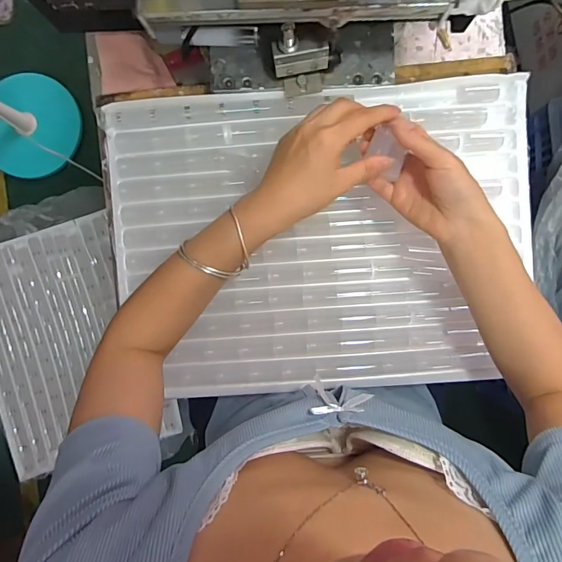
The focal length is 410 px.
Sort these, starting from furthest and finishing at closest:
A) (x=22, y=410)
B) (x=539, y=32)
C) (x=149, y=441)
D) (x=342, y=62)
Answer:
1. (x=539, y=32)
2. (x=22, y=410)
3. (x=342, y=62)
4. (x=149, y=441)

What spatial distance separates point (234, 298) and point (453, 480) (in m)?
0.283

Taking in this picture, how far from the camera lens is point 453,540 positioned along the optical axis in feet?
0.665

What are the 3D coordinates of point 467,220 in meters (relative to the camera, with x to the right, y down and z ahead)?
(0.155, -0.050, 0.331)

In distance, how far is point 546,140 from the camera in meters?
0.719

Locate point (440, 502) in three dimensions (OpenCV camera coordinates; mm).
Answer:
(90, 125, 230)

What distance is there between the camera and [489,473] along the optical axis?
0.241m

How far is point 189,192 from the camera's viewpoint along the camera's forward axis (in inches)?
17.90

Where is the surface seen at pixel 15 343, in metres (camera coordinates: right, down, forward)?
(-0.528, 0.125, 0.822)

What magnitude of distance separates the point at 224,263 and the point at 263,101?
20.6 cm

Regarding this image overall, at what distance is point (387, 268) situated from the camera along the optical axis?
45.1 cm

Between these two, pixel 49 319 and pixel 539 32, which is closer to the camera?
pixel 49 319

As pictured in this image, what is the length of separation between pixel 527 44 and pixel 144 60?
973 mm

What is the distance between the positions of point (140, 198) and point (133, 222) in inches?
1.09

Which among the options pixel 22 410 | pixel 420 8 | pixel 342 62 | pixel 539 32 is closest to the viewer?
pixel 420 8

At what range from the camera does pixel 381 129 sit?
36.9 cm

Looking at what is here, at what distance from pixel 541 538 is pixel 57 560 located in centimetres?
24.3

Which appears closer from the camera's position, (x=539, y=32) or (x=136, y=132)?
(x=136, y=132)

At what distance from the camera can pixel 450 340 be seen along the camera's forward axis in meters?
0.450

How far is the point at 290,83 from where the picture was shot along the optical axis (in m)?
0.434

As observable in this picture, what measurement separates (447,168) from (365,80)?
0.171 meters

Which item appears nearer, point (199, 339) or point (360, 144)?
point (360, 144)

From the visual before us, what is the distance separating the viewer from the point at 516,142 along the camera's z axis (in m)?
0.440
